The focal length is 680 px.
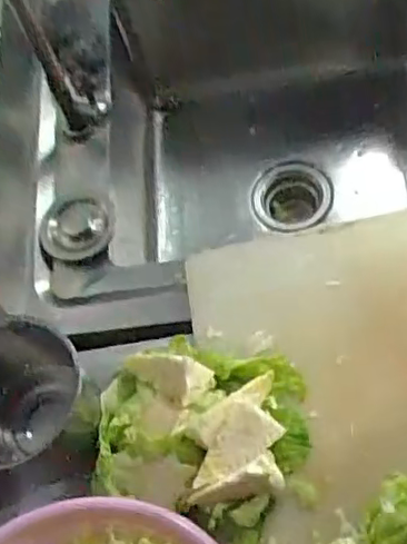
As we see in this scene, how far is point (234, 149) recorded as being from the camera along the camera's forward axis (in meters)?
1.122

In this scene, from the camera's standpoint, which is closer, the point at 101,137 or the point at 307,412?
the point at 307,412

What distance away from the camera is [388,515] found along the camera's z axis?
0.507 m

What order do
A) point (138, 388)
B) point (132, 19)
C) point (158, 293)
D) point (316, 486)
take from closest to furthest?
point (316, 486)
point (138, 388)
point (158, 293)
point (132, 19)

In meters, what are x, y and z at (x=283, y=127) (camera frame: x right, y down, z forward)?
(0.121, -0.213, 1.068)

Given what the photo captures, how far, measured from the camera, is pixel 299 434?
572 mm

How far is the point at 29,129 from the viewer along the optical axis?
78.5 centimetres

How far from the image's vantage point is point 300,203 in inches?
38.39

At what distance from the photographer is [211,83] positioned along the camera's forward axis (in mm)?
1011

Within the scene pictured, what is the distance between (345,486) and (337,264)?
20.8 cm

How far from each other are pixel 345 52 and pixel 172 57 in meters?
0.229

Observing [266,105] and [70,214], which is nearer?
[70,214]

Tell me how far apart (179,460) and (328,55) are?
599mm

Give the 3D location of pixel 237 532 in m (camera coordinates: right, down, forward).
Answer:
(0.027, 0.217, 0.546)

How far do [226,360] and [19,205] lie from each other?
27.9 cm

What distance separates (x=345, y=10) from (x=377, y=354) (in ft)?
1.514

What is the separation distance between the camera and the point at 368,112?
104.4 cm

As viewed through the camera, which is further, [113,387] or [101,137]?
[101,137]

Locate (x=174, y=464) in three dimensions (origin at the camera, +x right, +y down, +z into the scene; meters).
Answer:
(-0.026, 0.164, 0.572)

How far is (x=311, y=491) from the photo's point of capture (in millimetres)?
552

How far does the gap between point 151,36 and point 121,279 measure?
0.381 metres

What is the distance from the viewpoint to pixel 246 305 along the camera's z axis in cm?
64.2

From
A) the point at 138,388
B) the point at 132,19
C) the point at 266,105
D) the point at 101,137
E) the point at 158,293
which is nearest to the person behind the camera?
the point at 138,388
